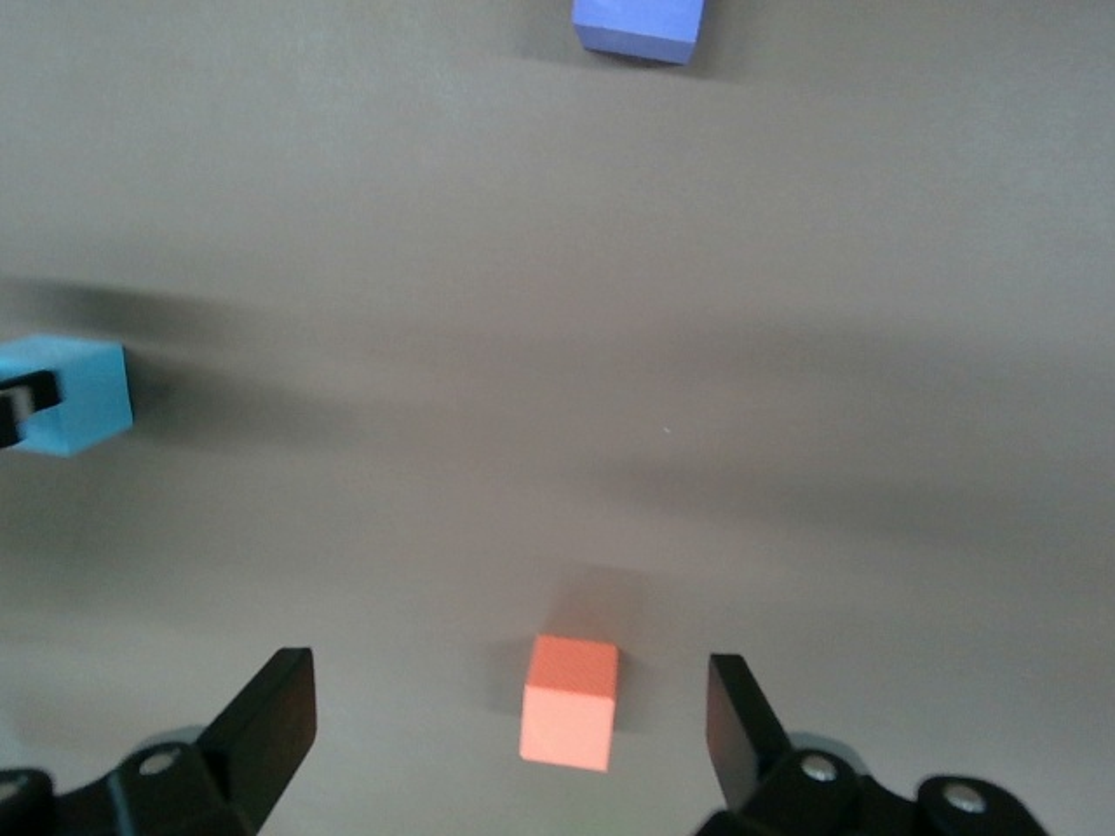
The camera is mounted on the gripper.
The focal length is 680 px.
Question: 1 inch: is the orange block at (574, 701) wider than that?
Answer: yes

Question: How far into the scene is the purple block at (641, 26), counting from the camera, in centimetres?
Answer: approximately 31.8 centimetres

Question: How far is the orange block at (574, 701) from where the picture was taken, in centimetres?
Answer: approximately 45.7 centimetres

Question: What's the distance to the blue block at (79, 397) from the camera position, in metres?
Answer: approximately 0.431 metres

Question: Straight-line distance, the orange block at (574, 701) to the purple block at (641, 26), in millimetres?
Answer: approximately 404 millimetres

